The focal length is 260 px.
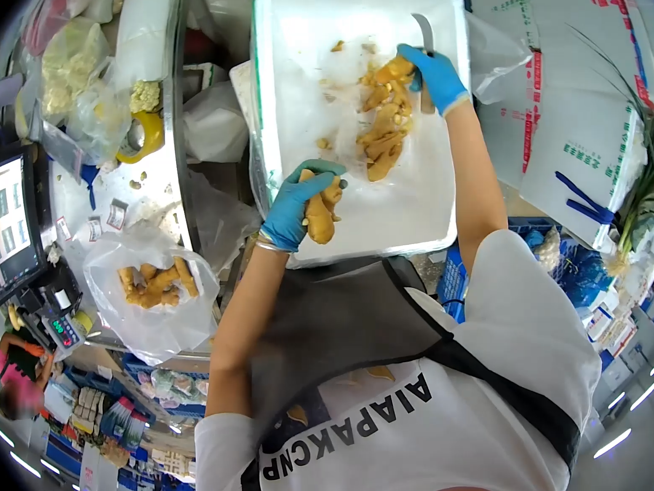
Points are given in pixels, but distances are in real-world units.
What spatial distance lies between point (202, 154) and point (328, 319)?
1.769ft

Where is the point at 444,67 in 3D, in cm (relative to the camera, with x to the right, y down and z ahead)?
(17.2, -27.0, 29.3)

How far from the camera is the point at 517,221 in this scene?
150.7 centimetres

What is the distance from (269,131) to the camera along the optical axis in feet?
1.175

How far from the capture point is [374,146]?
1.787 ft

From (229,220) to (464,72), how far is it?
2.621 ft

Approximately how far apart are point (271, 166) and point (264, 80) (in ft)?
0.453

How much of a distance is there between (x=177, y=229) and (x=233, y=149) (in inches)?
11.95

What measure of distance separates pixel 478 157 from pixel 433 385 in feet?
1.015

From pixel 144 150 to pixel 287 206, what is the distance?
32.7 centimetres

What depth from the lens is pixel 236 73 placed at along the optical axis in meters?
0.480

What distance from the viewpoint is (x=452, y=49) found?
1.040ft

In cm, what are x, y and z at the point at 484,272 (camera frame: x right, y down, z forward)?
(17.1, 3.0, 24.5)

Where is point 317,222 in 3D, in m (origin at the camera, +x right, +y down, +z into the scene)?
(-0.014, -0.033, 0.377)

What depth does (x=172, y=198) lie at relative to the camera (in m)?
0.480

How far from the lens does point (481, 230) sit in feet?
1.120

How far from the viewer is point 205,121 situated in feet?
1.649

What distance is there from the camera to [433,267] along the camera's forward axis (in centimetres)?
172.2
